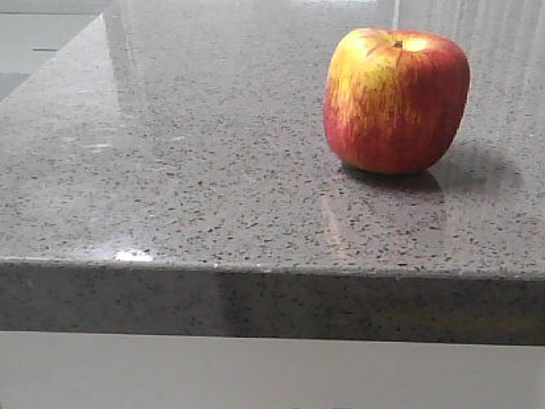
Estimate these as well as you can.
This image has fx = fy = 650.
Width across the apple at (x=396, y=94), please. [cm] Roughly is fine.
The apple at (x=396, y=94) is roughly 7cm across.
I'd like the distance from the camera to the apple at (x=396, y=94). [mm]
The apple at (x=396, y=94) sits 299mm from the camera.
